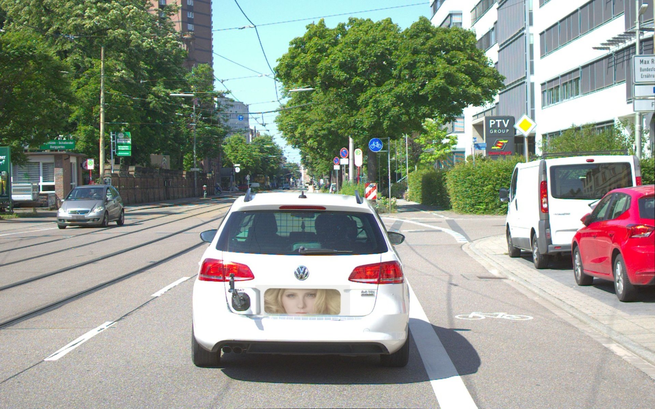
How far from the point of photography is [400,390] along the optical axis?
8.55m

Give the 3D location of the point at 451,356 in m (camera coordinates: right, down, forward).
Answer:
(1.11, 1.36, 10.27)

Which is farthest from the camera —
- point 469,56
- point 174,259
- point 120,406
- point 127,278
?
point 469,56

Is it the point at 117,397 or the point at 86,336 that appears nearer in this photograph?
the point at 117,397

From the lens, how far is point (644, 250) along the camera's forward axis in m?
14.3

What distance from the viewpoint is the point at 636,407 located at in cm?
804

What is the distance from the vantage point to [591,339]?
11.5 m

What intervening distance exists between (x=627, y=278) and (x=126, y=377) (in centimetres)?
813

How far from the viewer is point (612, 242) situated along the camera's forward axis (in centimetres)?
1572

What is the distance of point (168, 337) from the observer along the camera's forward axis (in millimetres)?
11234

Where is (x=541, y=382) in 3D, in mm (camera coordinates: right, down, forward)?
(1655, 1387, 8946)

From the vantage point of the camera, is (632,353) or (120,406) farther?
(632,353)

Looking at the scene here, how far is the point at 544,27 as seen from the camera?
73.9 meters

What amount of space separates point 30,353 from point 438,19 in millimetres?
48269

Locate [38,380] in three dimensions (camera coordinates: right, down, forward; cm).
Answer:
(-216, 134, 878)

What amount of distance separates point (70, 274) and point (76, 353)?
8.75 m

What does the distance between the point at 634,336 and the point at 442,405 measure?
422 cm

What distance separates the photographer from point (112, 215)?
4288 centimetres

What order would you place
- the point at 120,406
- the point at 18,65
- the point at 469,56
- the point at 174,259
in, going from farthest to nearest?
1. the point at 18,65
2. the point at 469,56
3. the point at 174,259
4. the point at 120,406

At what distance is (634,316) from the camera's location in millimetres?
13244

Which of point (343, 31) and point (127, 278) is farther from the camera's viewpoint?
point (343, 31)

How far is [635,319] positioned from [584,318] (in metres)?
0.75

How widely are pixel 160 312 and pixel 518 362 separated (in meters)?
4.88
